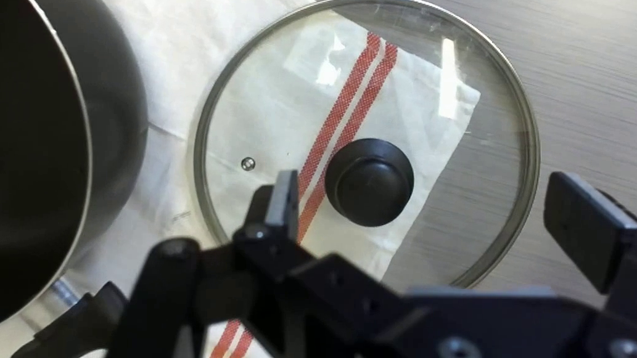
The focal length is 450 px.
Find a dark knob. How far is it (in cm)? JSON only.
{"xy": [368, 170], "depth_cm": 28.0}
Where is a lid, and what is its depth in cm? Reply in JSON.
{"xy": [368, 97], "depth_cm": 32.4}
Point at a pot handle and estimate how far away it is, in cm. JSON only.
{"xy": [78, 334], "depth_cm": 24.7}
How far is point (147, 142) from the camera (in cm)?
34.0
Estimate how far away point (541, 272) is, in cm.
35.5
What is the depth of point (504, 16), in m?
0.31
